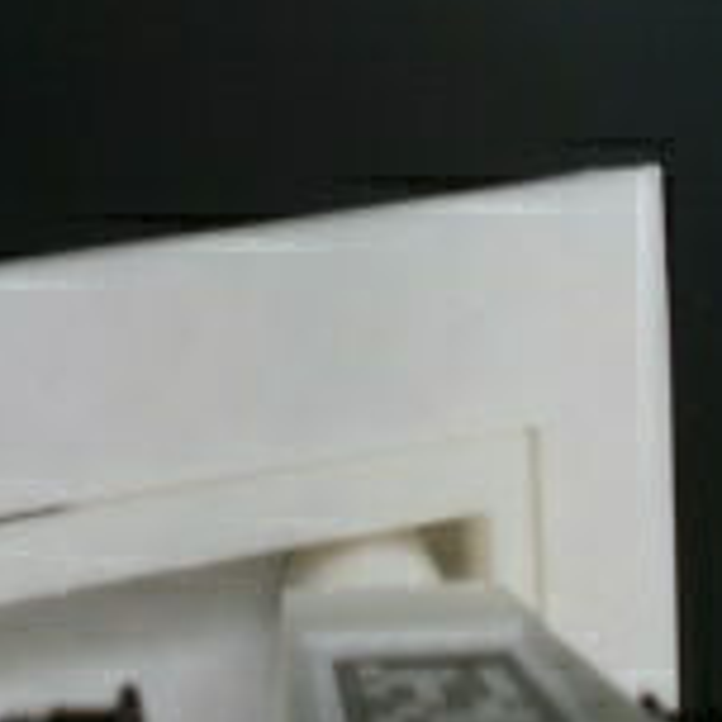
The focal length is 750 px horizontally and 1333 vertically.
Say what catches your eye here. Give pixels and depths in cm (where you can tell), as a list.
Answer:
- large white panel (230, 368): 10.9 cm
- leg (444, 719)

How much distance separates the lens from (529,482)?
0.374 ft

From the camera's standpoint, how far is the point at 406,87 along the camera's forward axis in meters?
0.137

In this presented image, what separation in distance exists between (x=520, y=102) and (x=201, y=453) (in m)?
0.070

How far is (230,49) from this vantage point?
134 millimetres

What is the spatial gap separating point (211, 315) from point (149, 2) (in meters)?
0.043

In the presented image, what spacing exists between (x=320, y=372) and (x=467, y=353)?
0.86 inches

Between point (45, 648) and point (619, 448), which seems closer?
point (619, 448)

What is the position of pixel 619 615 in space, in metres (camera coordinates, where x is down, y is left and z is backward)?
(0.022, -0.040, -0.116)

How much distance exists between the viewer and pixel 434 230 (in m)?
0.110

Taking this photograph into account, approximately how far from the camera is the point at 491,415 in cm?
11.3

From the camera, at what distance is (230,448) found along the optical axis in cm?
11.0

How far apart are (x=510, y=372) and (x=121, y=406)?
0.058 meters

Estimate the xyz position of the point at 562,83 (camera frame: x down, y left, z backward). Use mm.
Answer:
(-29, -37, -140)

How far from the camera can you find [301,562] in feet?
0.431

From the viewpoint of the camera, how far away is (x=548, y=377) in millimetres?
113

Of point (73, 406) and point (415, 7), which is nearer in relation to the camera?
point (73, 406)
